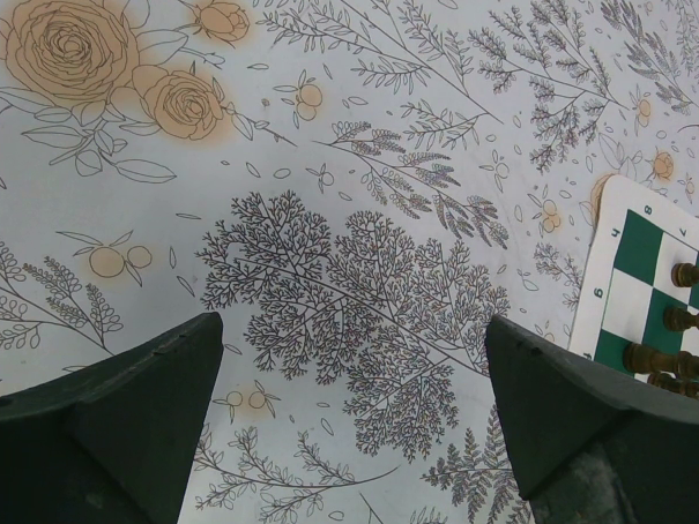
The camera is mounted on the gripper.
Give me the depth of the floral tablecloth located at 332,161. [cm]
Maybe 19.7 centimeters.
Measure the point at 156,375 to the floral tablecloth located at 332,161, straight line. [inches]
roughly 4.8 inches
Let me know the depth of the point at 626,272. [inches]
10.4 inches, roughly.
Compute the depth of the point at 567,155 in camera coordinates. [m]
Depth: 0.251 meters.
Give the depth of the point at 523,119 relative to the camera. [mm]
It's roughly 240 millimeters from the lens.
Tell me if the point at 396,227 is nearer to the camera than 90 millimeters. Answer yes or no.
No.
